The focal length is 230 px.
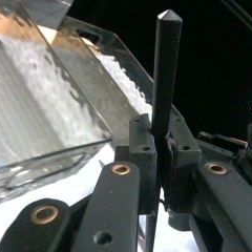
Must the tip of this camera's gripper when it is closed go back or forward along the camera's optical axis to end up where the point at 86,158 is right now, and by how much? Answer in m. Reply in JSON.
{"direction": "forward", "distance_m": 0.150}

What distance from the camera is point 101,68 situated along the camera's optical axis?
1.225 feet

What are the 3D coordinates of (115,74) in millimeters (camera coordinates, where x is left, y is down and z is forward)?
(23, -122, 538)

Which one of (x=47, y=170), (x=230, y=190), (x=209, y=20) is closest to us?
(x=230, y=190)

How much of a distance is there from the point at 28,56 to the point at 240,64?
3.198ft

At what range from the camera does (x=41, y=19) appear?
1.95 metres

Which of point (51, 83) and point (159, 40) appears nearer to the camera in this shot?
point (159, 40)

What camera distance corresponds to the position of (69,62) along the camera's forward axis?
40.9cm

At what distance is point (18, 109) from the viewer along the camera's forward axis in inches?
11.89

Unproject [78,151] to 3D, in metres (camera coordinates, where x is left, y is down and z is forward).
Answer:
(0.046, 0.025, 0.223)

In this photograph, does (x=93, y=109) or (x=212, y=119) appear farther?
(x=212, y=119)

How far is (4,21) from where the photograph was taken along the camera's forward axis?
1.138 ft

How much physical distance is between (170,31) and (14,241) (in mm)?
69

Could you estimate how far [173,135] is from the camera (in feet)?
0.28

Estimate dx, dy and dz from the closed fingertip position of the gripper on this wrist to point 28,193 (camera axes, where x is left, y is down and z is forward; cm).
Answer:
(11.4, 6.3, 12.6)

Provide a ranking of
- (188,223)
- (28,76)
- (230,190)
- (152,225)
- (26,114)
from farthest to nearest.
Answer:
(28,76) → (26,114) → (188,223) → (152,225) → (230,190)

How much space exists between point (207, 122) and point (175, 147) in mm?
1109

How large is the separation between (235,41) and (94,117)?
1.00 m

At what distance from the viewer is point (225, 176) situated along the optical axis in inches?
2.64

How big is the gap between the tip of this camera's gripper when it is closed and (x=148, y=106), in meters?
0.39

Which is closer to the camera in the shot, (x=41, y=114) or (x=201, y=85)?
(x=41, y=114)

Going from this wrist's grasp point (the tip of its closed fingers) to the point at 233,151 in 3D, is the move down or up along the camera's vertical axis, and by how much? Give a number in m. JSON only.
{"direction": "down", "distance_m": 0.021}

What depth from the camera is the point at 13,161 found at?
252mm

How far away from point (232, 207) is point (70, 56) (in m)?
0.40

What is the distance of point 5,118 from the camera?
281 millimetres

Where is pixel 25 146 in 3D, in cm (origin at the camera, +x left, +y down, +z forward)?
(11.9, 2.4, 27.4)

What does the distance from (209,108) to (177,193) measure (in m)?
1.10
